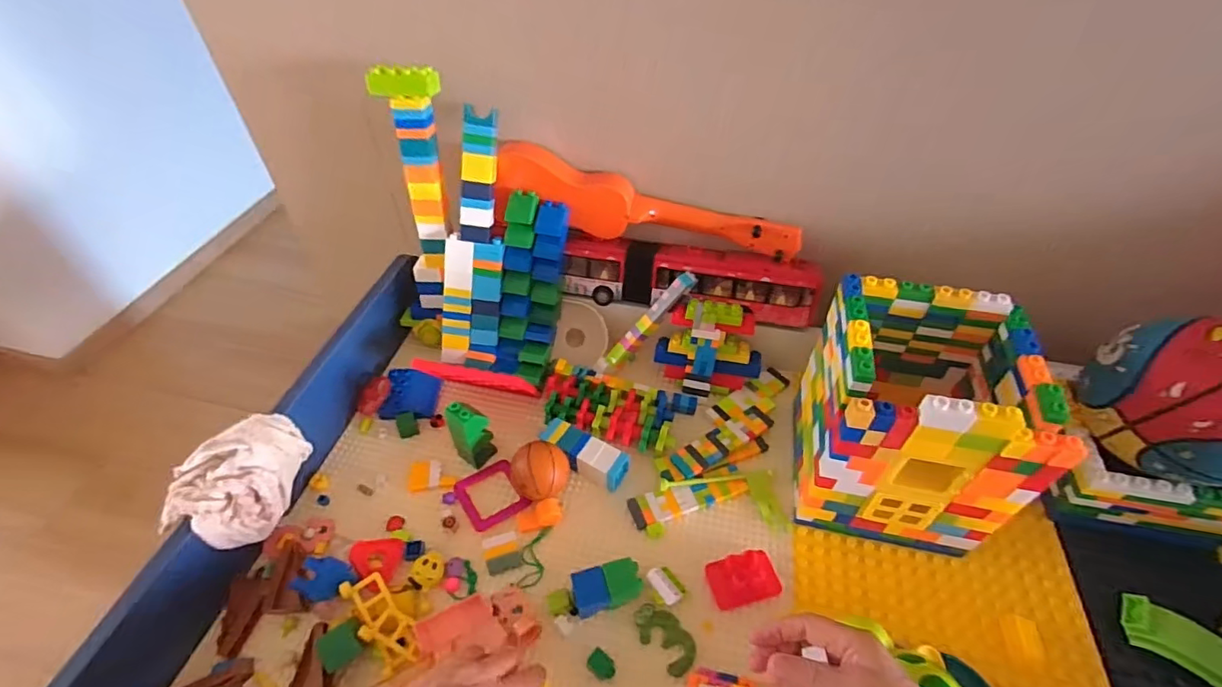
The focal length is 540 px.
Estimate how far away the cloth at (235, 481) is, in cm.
49.3
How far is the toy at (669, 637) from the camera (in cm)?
47.1
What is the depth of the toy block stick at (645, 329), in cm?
64.2
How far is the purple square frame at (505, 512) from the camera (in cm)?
55.7
